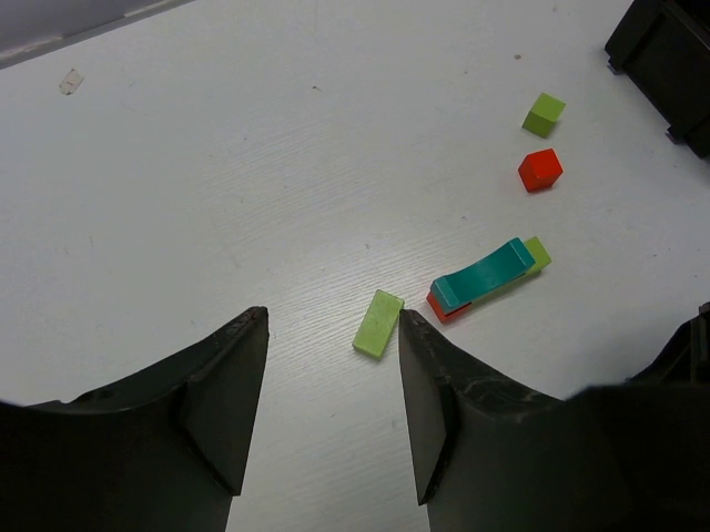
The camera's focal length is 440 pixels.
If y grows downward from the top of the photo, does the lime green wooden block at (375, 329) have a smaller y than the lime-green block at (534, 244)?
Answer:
no
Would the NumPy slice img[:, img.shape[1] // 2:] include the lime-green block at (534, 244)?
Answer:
yes
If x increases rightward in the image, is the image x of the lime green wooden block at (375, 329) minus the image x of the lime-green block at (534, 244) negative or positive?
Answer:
negative
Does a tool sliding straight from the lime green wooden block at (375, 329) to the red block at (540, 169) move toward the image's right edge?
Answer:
yes
